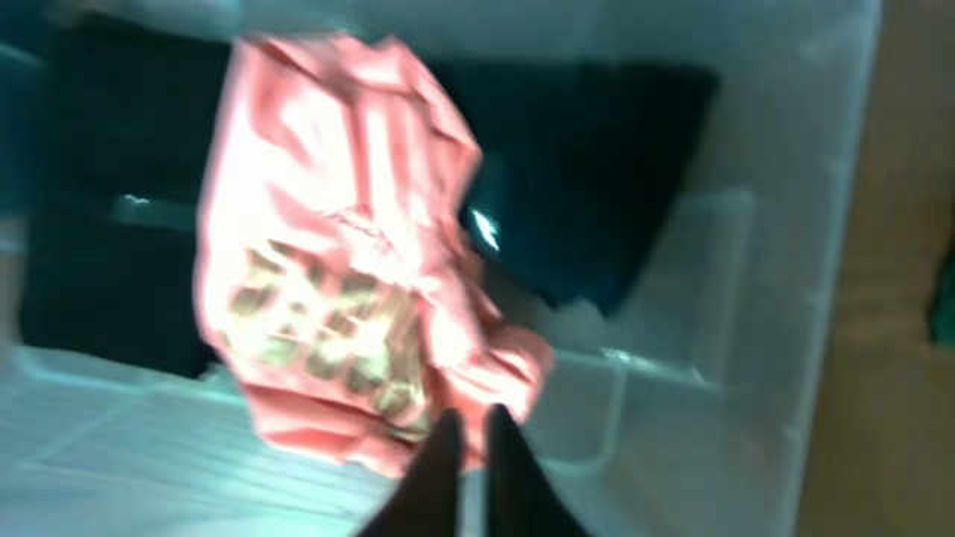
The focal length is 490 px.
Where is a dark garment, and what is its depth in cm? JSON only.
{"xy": [585, 129], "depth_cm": 26.4}
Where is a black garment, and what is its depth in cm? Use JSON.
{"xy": [135, 79], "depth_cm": 23.6}
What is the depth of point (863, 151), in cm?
32.7
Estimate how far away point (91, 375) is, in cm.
27.9
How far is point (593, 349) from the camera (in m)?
0.31
